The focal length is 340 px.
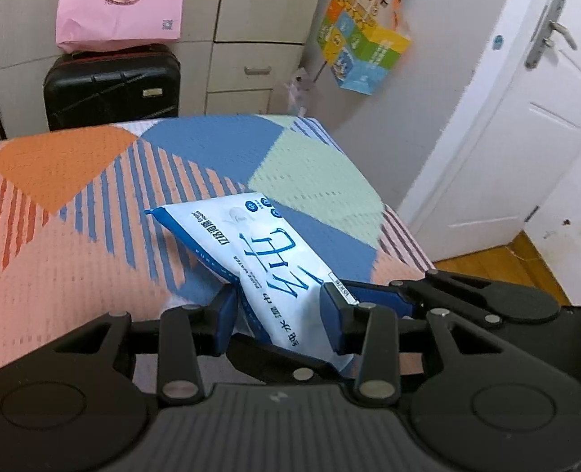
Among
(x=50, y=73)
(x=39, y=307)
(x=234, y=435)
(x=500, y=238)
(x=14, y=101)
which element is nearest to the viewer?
(x=234, y=435)

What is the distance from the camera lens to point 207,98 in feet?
3.42

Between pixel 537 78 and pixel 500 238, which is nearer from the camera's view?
pixel 537 78

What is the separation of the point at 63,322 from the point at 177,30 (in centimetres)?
74.6

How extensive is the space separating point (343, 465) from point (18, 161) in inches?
13.16

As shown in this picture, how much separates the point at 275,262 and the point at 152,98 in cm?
71.3

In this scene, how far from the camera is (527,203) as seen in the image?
1151 millimetres

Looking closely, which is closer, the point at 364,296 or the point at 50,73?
the point at 364,296

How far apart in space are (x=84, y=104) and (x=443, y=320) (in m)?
0.81

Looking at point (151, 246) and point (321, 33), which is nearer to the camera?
point (151, 246)

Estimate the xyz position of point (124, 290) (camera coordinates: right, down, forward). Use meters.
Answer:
(-0.104, 0.036, 0.193)

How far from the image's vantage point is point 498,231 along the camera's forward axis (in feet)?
4.08

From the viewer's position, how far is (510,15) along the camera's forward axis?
45.1cm

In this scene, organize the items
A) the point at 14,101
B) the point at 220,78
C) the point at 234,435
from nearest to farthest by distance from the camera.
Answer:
the point at 234,435 < the point at 14,101 < the point at 220,78

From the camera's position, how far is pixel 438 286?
6.72 inches

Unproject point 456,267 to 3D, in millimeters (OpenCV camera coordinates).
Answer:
(674, 136, 1242)

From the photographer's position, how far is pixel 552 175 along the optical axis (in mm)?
1042

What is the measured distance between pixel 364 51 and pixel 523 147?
1.919 ft

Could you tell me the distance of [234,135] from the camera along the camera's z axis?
33.0 centimetres

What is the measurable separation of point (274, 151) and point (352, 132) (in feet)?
2.26

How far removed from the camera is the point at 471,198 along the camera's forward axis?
933mm

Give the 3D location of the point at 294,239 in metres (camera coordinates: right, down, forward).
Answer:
(0.002, 0.002, 0.183)

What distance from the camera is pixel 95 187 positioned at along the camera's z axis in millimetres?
238
